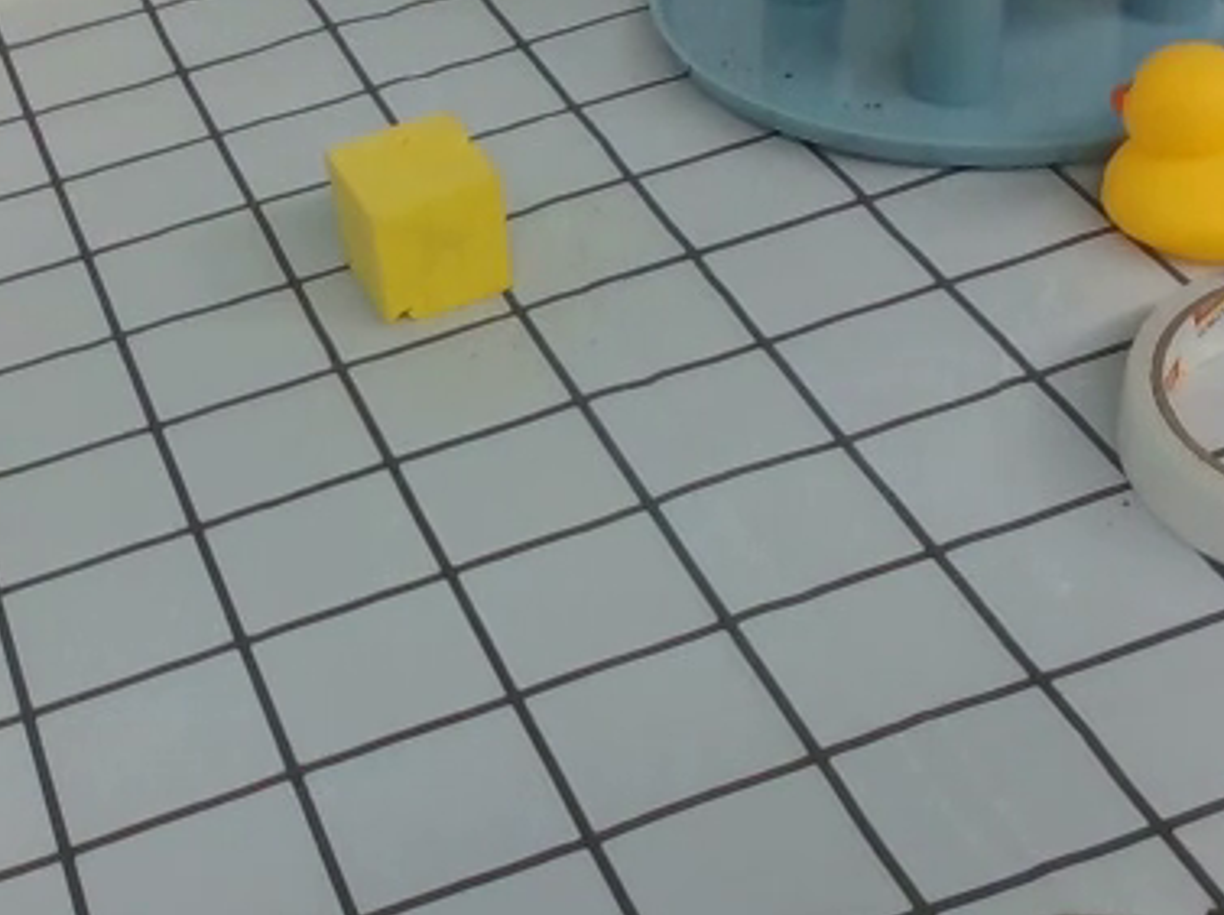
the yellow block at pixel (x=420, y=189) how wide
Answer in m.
about 0.042m
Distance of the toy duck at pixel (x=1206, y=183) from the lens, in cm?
about 46.8cm
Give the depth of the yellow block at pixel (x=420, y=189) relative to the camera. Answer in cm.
about 47.8cm
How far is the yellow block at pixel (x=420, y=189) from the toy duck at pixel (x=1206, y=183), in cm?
about 18.5cm
